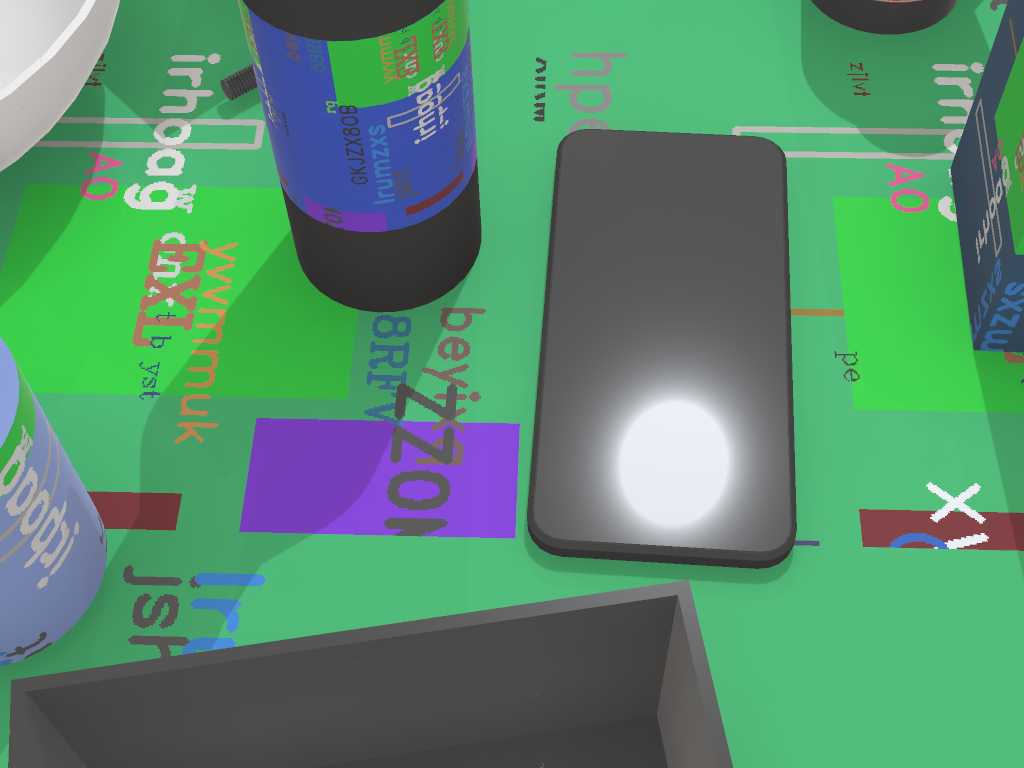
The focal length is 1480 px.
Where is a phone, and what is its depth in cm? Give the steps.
Location: (666, 353)
Endpoints: (541, 339), (791, 354)
Apparent span = sqrt((791 - 541)^2 + (354 - 339)^2) = 250 px
Actual span ≈ 7.4 cm
Distance from the camera = focal length * actual span / apparent span = 1480 * 7.4 / 250 = 43.8 cm
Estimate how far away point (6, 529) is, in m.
0.35
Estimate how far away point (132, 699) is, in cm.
32.7
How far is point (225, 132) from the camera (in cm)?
50.4
